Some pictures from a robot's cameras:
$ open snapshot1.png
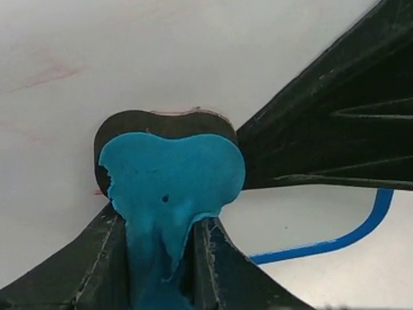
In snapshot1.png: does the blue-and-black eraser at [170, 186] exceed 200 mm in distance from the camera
Nope.

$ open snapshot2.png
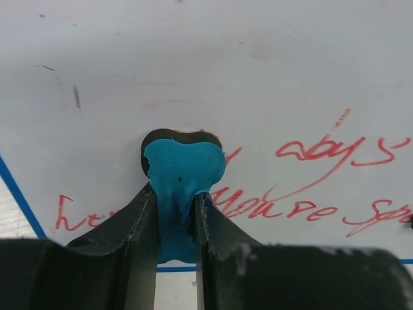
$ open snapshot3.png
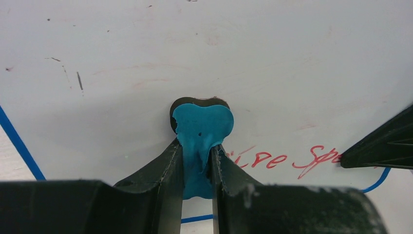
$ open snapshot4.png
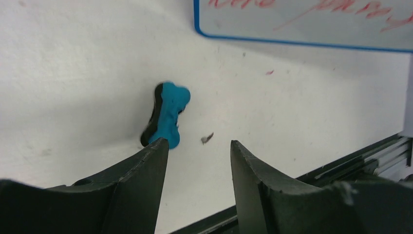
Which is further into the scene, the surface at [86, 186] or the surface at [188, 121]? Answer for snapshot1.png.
I'd go with the surface at [86, 186].

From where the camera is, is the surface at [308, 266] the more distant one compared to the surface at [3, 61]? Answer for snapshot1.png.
Yep.

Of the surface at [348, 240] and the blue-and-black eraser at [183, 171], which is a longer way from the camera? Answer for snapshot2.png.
My answer is the surface at [348, 240].

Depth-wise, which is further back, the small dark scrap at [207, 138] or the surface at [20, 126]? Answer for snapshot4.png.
The small dark scrap at [207, 138] is the more distant one.

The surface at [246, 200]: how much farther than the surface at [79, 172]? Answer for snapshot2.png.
Close to 28 mm.

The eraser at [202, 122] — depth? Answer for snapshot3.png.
Close to 121 mm.

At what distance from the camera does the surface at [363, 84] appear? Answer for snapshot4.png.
Around 466 mm.

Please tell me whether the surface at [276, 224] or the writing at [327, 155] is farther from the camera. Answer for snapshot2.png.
the surface at [276, 224]

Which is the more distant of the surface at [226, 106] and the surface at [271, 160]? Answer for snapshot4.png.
The surface at [271, 160], it's more distant.

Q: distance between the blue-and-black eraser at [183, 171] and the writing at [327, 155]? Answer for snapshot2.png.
Best guess: 82 mm.

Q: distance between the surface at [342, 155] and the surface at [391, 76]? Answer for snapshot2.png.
Roughly 44 mm.

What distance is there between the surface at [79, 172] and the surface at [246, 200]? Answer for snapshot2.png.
Roughly 96 mm in a straight line.

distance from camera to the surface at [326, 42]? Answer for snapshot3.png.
Looks like 132 mm.

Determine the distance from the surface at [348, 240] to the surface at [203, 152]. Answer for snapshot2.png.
143 mm or so.

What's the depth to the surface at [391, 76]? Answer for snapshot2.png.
130 mm, roughly.

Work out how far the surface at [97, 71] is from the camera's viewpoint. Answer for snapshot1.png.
Around 125 mm.

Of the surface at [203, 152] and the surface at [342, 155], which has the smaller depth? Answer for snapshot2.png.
The surface at [203, 152] is closer to the camera.

